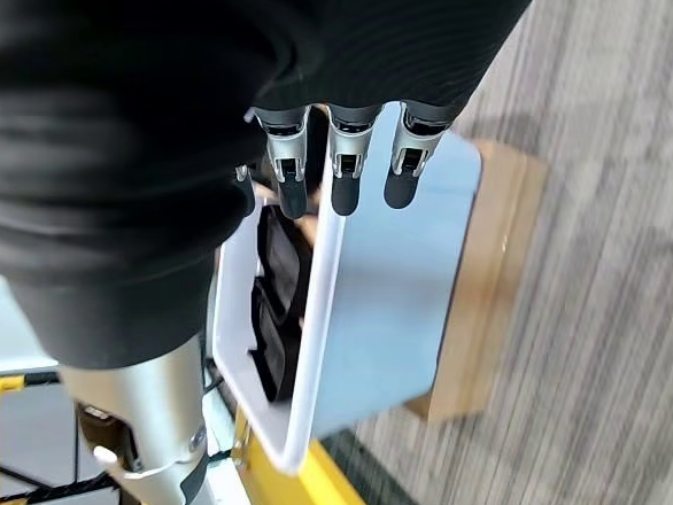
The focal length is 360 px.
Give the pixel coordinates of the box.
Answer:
(356,312)

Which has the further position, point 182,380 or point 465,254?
point 465,254

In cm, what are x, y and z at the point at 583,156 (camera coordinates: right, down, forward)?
(41.4, -16.0, 62.5)

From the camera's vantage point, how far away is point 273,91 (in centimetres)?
8.1

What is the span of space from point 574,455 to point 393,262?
0.500 meters

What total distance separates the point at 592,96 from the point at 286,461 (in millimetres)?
735

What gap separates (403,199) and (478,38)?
0.101 m

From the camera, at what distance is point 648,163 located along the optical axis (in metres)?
0.556

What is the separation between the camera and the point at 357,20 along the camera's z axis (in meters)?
0.061

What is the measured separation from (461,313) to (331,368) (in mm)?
290

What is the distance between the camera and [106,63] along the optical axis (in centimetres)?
4.2

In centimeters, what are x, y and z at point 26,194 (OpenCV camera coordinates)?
(-4.1, -0.8, 4.7)

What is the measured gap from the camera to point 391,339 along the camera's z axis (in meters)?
0.557

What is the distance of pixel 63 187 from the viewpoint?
47 millimetres

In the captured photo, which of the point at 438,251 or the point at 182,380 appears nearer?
the point at 182,380

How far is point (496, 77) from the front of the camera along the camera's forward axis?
74.9cm

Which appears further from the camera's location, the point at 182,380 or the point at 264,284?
the point at 264,284

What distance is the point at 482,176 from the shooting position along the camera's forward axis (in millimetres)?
602
